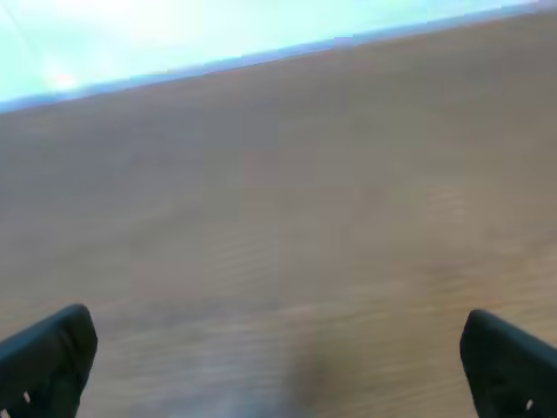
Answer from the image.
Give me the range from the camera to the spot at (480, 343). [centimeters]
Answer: 9.0 centimeters
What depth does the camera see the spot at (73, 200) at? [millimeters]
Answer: 411 millimeters
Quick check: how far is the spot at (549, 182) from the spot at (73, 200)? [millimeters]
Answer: 491 millimeters
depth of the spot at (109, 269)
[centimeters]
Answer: 35.8 centimeters
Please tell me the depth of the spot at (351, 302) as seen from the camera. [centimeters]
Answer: 31.9 centimeters
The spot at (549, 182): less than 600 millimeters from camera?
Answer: Yes
